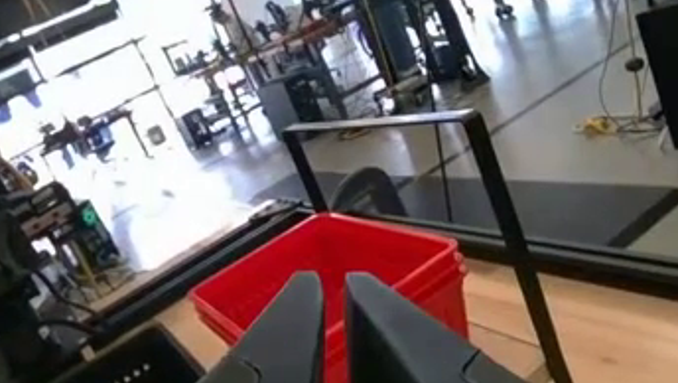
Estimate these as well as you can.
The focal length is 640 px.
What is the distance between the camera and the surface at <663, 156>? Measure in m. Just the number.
2.49
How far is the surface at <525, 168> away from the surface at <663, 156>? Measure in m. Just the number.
0.57
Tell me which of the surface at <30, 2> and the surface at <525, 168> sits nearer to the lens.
surface at <525, 168>
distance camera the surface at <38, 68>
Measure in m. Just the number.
4.64
